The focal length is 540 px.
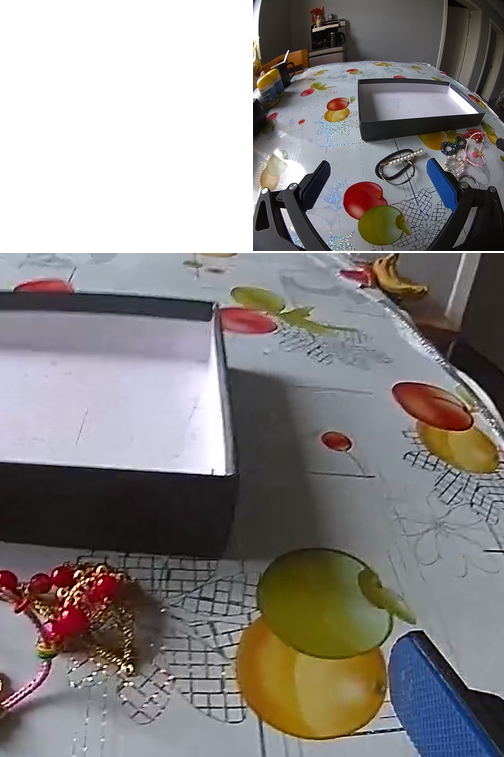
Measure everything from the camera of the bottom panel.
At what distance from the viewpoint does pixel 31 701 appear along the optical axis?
15.5cm

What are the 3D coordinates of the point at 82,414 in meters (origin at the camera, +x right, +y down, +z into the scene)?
(-0.088, -0.048, 0.270)

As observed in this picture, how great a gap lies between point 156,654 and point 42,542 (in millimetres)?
66

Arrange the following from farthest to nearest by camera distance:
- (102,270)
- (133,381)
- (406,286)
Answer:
1. (406,286)
2. (102,270)
3. (133,381)

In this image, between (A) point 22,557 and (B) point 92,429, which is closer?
(A) point 22,557

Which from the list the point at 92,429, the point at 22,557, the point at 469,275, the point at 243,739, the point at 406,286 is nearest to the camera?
the point at 243,739

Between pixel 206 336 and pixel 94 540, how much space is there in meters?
0.172

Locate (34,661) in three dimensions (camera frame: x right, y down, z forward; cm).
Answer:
(-7.1, 5.3, 16.5)

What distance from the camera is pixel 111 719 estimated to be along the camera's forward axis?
15.7cm

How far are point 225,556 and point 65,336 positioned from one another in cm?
18.8

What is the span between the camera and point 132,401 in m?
0.286

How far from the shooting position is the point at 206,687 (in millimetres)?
172

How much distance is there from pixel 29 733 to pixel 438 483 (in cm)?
23.2

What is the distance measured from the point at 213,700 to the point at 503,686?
0.115 meters

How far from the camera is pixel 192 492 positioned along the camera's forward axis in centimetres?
19.0

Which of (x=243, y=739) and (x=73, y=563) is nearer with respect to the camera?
(x=243, y=739)

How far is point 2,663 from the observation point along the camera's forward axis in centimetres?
16.2

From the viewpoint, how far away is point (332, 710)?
17.4 cm

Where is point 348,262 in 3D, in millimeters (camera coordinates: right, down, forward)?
(123, -284, 596)

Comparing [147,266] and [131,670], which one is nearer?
[131,670]

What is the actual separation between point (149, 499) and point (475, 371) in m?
2.440

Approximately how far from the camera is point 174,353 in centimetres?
32.7

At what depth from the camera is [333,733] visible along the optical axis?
167 mm
